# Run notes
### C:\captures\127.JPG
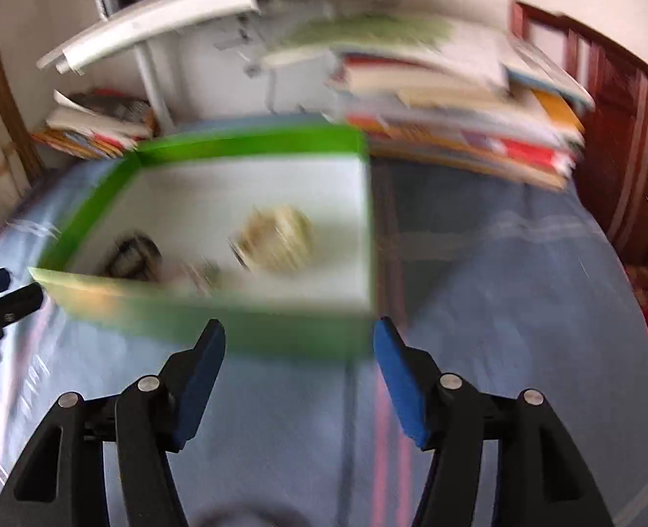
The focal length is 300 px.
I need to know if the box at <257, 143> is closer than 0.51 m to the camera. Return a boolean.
true
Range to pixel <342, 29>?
0.264 m
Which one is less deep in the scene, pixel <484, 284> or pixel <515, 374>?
pixel <515, 374>
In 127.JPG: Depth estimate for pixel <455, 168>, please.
0.324 m
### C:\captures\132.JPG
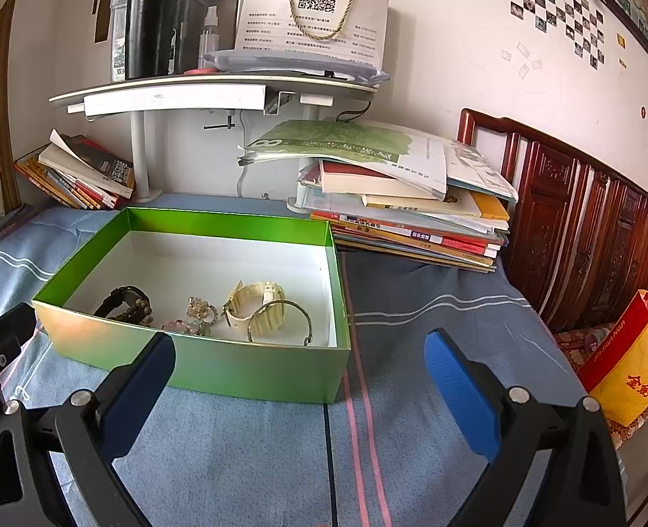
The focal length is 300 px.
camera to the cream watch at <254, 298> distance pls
0.323 m
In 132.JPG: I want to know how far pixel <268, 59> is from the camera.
0.300 m
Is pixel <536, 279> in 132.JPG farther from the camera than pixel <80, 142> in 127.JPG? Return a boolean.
true
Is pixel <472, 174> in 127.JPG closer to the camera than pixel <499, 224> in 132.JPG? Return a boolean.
true
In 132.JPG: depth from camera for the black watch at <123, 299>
0.273 m
